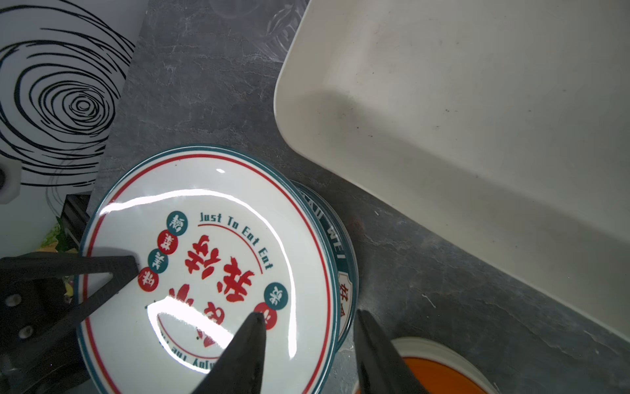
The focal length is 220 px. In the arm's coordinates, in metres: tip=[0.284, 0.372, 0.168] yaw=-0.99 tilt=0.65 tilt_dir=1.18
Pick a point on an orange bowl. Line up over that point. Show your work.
Orange bowl: pixel (440, 375)
Spot straight below the gripper: (330, 290)
Offset right in the image ≈ 0.061 m
Offset up in the image ≈ -0.058 m
Image right, in the arm's axes = (cos(yaw), sin(yaw)) = (cos(-0.99), sin(-0.99)) = (0.549, -0.836)
Image up, in the arm's axes = (-sin(yaw), cos(yaw)) = (0.836, 0.549)
Move = offset right * image right + offset up * image up = 0.061 * (0.549, -0.836) + (-0.058) * (0.836, 0.549) = (-0.015, -0.083) m
Target = tip + move = (0.284, 0.372) + (-0.015, -0.083) = (0.269, 0.289) m
Distance to move = sqrt((-0.015)^2 + (-0.083)^2) = 0.084 m
Already lined up (within 0.02 m)? 0.084 >= 0.02, so no
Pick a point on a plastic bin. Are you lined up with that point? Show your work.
Plastic bin: pixel (443, 119)
Spot straight below the gripper: (330, 290)
Offset right in the image ≈ 0.079 m
Offset up in the image ≈ 0.122 m
Image right, in the arm's axes = (cos(yaw), sin(yaw)) = (cos(-0.99), sin(-0.99)) = (0.549, -0.836)
Image up, in the arm's axes = (-sin(yaw), cos(yaw)) = (0.836, 0.549)
Move = offset right * image right + offset up * image up = 0.079 * (0.549, -0.836) + 0.122 * (0.836, 0.549) = (0.145, 0.001) m
Target = tip + move = (0.284, 0.372) + (0.145, 0.001) = (0.429, 0.373) m
Distance to move = sqrt(0.145^2 + 0.001^2) = 0.145 m
Lined up (within 0.02 m)? 0.145 >= 0.02, so no
